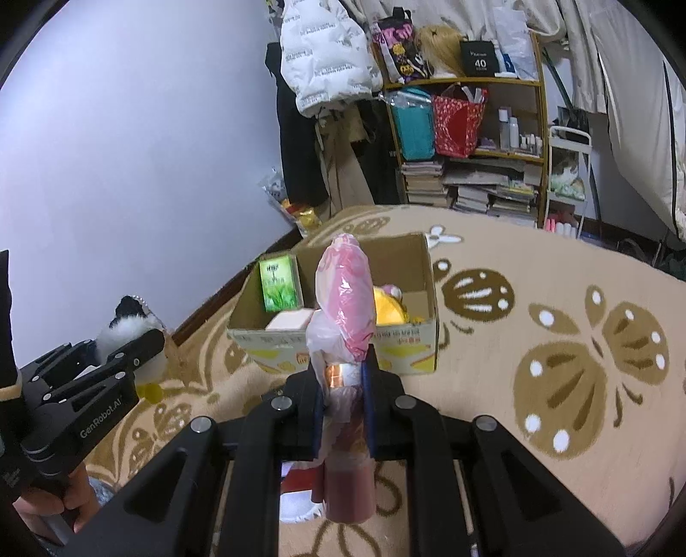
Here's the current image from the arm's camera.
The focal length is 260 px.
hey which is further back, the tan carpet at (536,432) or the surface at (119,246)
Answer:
the surface at (119,246)
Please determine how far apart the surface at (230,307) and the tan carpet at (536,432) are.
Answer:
57.5 centimeters
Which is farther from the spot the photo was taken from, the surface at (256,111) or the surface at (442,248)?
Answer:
the surface at (256,111)
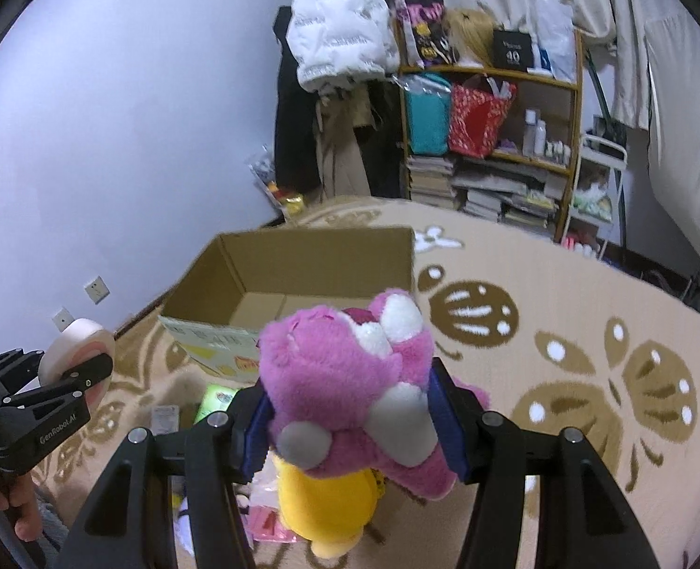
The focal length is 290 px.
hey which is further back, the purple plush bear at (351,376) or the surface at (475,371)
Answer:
the surface at (475,371)
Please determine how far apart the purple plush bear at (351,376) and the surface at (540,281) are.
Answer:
39.8 centimeters
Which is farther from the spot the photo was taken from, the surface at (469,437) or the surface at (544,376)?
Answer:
the surface at (544,376)
